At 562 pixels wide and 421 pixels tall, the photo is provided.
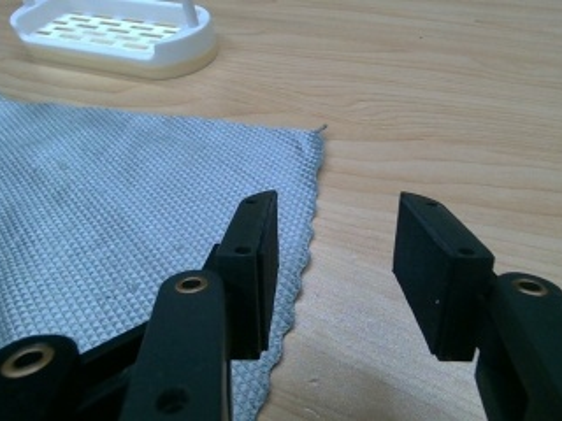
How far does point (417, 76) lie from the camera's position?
0.240 metres

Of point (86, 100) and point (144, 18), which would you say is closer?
point (86, 100)

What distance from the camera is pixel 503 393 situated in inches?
2.42

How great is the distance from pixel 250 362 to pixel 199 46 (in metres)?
0.215

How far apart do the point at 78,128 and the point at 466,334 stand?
0.240m

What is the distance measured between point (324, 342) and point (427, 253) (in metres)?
0.070

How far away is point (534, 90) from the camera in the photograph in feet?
0.715

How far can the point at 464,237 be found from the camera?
0.075 metres

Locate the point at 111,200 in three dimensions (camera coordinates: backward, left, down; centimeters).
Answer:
(-19.1, 8.2, -0.5)

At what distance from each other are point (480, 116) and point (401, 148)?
54 mm

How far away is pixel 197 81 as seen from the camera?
26.1 cm

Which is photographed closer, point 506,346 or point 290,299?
point 506,346

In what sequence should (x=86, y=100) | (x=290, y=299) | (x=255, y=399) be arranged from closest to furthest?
(x=255, y=399), (x=290, y=299), (x=86, y=100)

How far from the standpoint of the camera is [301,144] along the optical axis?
20.4cm

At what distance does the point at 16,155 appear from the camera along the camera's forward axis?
0.739 ft

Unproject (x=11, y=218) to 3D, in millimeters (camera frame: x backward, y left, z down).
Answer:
(-190, 128, 4)

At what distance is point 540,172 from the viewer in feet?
0.574

